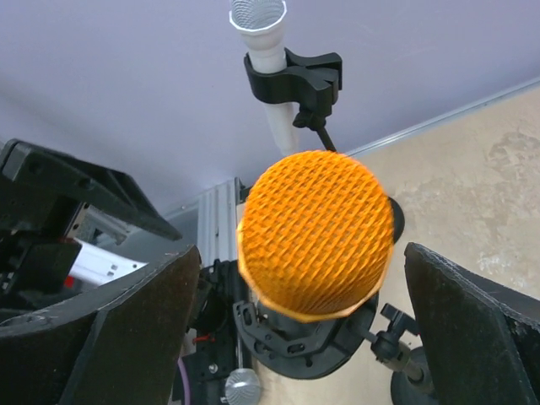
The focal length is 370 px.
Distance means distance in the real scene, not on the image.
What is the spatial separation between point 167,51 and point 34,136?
11.68 inches

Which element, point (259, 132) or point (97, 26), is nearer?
point (97, 26)

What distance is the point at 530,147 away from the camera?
53.6cm

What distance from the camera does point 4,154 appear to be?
0.238 m

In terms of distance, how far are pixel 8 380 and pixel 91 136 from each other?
0.693 meters

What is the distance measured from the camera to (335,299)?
104 mm

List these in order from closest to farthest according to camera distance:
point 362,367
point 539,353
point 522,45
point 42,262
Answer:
point 539,353 < point 42,262 < point 362,367 < point 522,45

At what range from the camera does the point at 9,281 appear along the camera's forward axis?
28.6 centimetres

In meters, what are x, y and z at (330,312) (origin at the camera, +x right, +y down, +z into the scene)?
(0.018, 0.033, 0.107)

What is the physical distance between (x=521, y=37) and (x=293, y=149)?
17.80 inches

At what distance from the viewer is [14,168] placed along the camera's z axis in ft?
0.773

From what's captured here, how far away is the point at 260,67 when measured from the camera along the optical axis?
356 millimetres

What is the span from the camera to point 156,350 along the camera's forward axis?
10.4 cm

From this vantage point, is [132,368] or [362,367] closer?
[132,368]

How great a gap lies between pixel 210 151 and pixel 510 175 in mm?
525

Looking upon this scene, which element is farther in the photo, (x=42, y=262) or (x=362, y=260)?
(x=42, y=262)

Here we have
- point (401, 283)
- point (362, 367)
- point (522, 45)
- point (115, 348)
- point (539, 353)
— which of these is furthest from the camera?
point (522, 45)

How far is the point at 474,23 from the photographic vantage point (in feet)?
1.811

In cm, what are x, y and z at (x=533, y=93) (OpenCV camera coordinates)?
(44.8, -18.6, 58.2)

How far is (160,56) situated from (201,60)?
0.059 meters

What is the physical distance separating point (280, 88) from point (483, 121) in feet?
1.394

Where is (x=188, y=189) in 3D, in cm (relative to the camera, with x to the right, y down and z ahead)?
(-17.4, -2.8, 81.4)

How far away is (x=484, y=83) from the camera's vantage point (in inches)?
25.22
